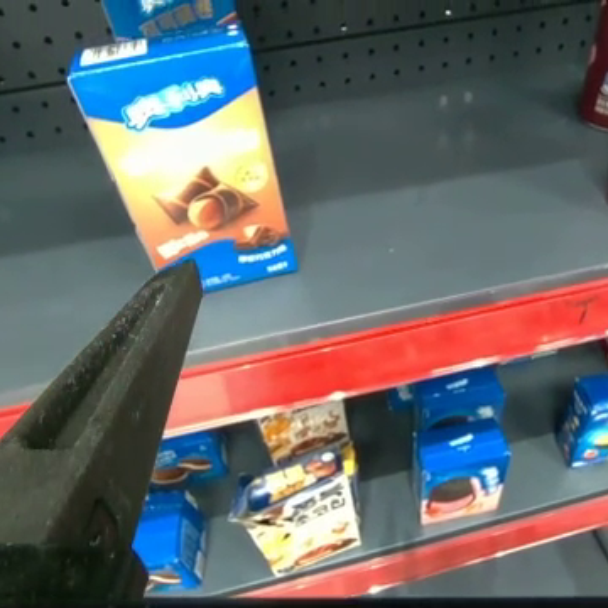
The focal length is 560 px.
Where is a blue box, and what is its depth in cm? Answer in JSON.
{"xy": [178, 152], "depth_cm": 28.8}
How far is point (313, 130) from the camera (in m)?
0.501
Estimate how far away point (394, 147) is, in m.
0.476
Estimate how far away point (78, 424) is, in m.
0.082
